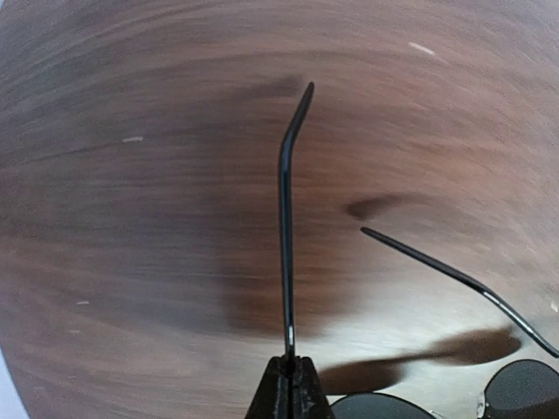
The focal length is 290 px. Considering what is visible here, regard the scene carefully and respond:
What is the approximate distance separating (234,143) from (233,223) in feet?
0.10

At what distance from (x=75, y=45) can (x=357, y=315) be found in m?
0.19

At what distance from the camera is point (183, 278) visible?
0.388 ft

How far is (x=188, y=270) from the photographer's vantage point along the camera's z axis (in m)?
0.12

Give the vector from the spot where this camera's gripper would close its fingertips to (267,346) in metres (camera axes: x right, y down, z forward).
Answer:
(-0.010, 0.002, 0.027)

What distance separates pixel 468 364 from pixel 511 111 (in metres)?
0.12

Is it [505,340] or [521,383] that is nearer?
[521,383]

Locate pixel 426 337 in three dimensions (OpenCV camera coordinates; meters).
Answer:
(0.063, 0.054, 0.117)

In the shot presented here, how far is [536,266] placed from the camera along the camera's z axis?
111 millimetres

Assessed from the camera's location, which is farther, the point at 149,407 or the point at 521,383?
the point at 149,407

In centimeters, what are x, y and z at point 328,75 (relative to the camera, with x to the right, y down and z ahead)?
(1.6, -5.7, 10.7)

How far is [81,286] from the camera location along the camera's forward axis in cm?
12.2

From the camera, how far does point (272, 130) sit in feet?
0.36

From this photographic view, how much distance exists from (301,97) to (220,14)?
54mm

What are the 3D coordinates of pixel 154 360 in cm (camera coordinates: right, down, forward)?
(-6.6, 7.0, 12.4)

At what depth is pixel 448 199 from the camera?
4.32 inches

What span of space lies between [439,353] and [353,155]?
0.330 feet

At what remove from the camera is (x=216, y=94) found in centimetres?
10.9

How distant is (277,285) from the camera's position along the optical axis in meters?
0.12

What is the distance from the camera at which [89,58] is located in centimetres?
10.9

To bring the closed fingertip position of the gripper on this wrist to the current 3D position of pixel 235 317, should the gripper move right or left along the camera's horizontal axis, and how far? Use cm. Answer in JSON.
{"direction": "left", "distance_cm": 2.3}

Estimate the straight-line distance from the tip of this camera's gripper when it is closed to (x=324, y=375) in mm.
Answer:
37

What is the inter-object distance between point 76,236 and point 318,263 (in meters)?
0.12

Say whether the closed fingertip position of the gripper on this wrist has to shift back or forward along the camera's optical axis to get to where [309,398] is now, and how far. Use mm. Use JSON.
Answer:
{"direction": "back", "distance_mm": 27}

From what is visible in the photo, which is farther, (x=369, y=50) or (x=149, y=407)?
(x=149, y=407)
